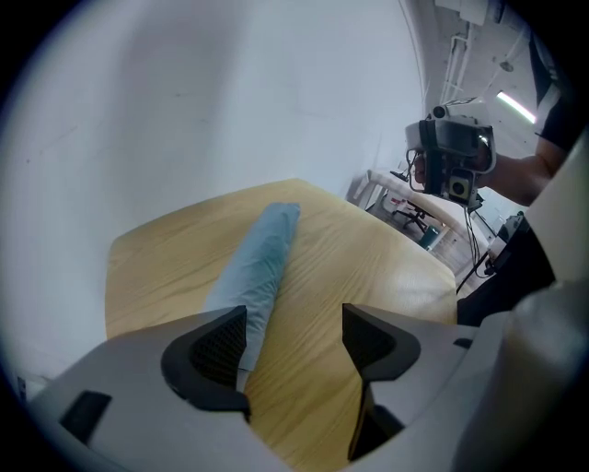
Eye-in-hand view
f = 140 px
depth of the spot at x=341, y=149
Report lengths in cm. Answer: 61.5
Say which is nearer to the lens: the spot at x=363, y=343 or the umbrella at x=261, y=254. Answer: spot at x=363, y=343
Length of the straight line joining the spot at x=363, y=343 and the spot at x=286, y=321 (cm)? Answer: 10.7
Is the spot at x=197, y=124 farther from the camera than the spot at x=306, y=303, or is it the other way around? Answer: spot at x=197, y=124
